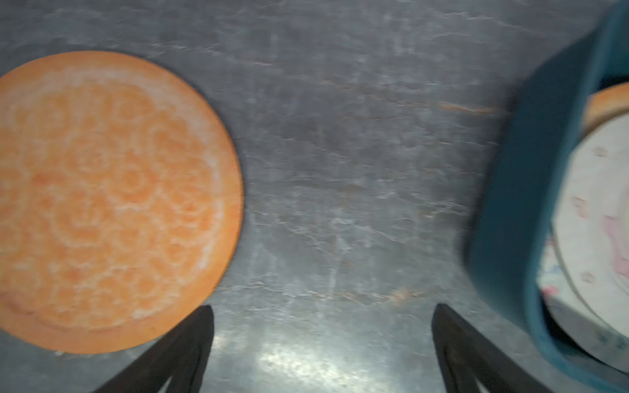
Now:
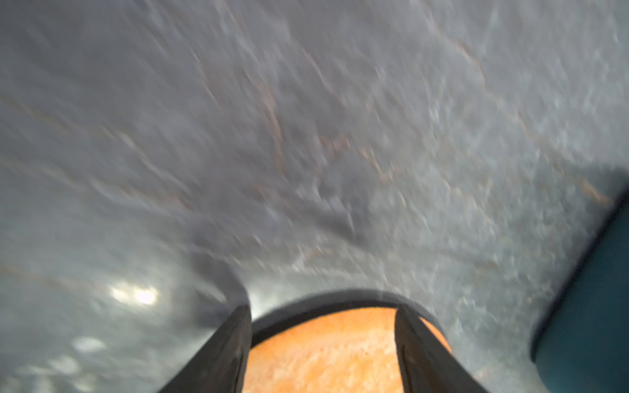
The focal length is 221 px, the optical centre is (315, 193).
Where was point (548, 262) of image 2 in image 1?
[435, 179]
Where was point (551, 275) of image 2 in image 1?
[451, 191]
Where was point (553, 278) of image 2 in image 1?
[456, 194]
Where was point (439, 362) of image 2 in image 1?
on the gripper
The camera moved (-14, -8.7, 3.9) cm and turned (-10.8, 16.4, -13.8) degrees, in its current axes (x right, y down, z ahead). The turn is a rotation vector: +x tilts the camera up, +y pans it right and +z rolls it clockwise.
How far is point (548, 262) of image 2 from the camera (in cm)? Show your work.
Match in image 1: (435, 179)
Lens distortion: small
Without the rotation = (435, 179) rotated by (10.8, -16.4, 13.8) degrees = (369, 160)
Disparity in x = 369 - 548 = -179 px
Pixels from centre = 369 - 315 = 54 px
Depth = (focal length * move right - pixels from centre * move ahead) / disparity = (221 * (-14) - 54 * 3.9) / (-179) = (-3094 - 210.6) / (-179) = -3304.6 / (-179) = 18.5 cm
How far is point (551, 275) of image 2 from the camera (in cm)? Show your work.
Match in image 1: (451, 191)
Lens distortion: small
Without the rotation = (451, 191) rotated by (10.8, -16.4, 13.8) degrees = (378, 174)
Disparity in x = 378 - 551 = -173 px
Pixels from centre = 378 - 315 = 63 px
Depth = (focal length * move right - pixels from centre * move ahead) / disparity = (221 * (-14) - 63 * 3.9) / (-173) = (-3094 - 245.7) / (-173) = -3339.7 / (-173) = 19.3 cm
